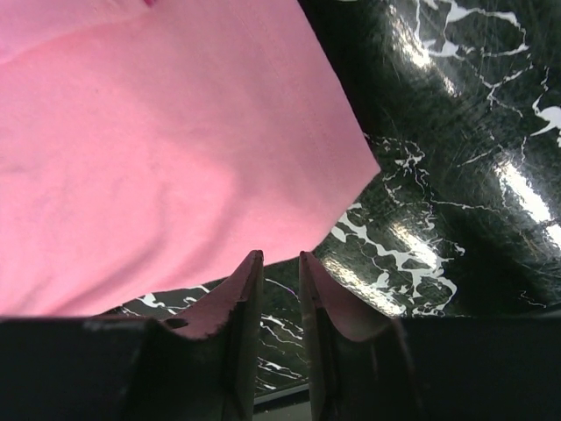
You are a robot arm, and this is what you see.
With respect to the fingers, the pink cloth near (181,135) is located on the left.
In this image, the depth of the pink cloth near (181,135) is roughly 16.6 cm.
